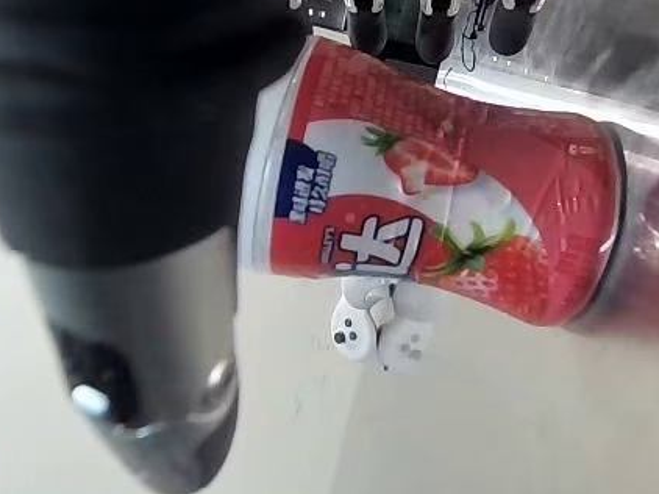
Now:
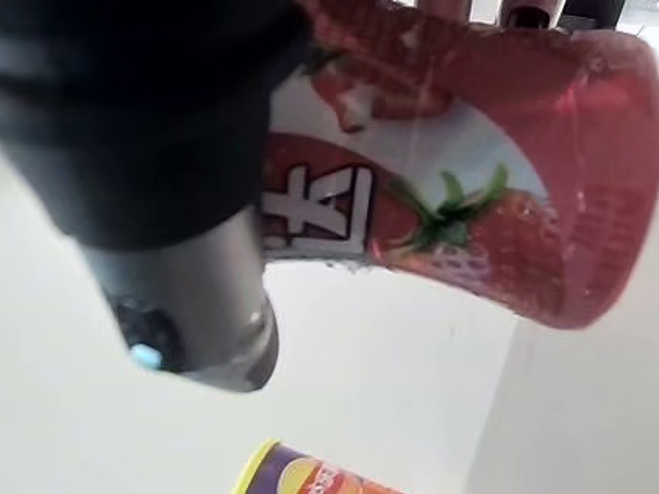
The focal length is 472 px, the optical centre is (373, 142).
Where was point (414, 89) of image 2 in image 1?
moved
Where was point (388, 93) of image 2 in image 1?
moved
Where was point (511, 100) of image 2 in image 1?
moved
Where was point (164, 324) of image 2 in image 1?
on the gripper
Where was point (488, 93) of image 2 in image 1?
moved
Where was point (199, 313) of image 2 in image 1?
on the gripper
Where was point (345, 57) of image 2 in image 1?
moved
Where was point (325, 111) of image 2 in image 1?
moved
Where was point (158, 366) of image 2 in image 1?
on the gripper
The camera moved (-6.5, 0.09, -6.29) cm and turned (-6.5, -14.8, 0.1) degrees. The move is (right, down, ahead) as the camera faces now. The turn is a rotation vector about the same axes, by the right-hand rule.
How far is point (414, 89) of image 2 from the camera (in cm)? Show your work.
Same point in image 1: it moved, so can't triangulate
Estimated depth ≈ 9.1 cm
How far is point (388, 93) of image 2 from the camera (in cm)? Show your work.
Same point in image 1: it moved, so can't triangulate
Estimated depth ≈ 9.1 cm
